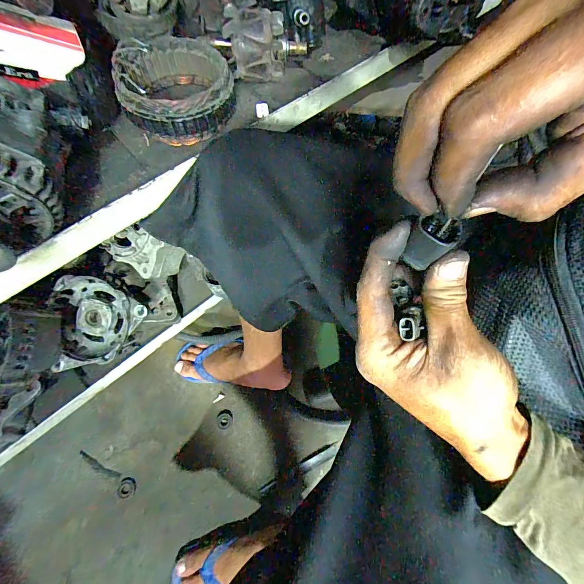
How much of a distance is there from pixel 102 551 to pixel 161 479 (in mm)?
133

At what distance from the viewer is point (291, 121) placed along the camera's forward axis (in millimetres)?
428

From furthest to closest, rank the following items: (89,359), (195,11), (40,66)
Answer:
(89,359)
(195,11)
(40,66)

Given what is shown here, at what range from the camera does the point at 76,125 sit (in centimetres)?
32.7

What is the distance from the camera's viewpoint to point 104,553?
618mm

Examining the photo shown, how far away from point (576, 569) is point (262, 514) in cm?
56.5

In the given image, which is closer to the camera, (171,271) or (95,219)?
(95,219)

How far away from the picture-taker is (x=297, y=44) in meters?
0.409

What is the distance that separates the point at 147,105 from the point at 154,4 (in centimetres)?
18.5

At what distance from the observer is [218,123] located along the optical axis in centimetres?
38.5

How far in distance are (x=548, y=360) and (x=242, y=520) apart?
2.005 ft

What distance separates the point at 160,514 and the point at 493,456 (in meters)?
0.661

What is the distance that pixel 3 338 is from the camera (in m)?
0.505

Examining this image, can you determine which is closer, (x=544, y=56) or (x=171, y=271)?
(x=544, y=56)

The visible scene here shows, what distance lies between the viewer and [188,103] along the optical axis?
1.152 ft

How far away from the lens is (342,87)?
446mm

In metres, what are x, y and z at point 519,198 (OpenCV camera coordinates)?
(0.095, -0.039, 0.131)

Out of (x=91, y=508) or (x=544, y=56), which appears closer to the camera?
(x=544, y=56)

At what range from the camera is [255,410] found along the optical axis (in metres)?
0.710

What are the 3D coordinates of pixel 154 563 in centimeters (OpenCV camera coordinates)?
(-23.5, 46.9, 60.6)

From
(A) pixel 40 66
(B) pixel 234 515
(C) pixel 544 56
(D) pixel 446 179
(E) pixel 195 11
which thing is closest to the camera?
(C) pixel 544 56

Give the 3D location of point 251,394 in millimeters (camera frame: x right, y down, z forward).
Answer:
(-84, 216, 719)

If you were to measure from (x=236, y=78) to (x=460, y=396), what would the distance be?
0.438 metres
